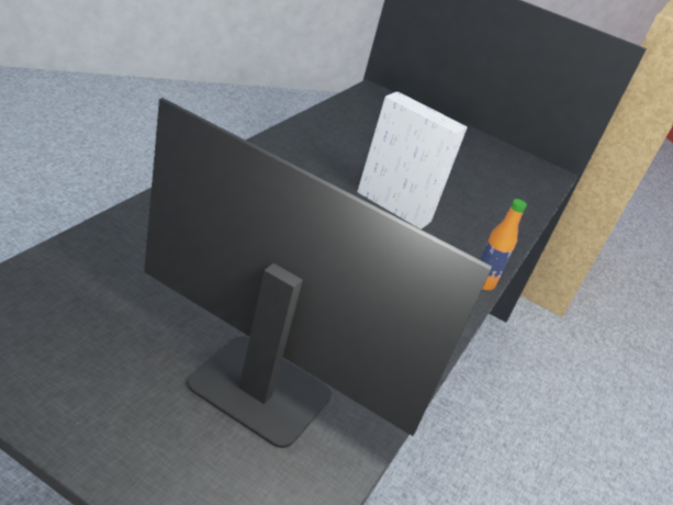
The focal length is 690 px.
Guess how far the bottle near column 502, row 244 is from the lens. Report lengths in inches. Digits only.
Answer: 61.5
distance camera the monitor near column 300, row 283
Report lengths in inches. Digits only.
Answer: 41.6
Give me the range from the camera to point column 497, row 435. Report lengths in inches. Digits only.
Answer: 86.2
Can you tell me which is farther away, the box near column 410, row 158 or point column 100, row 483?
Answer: box near column 410, row 158
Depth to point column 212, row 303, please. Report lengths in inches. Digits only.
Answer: 46.9
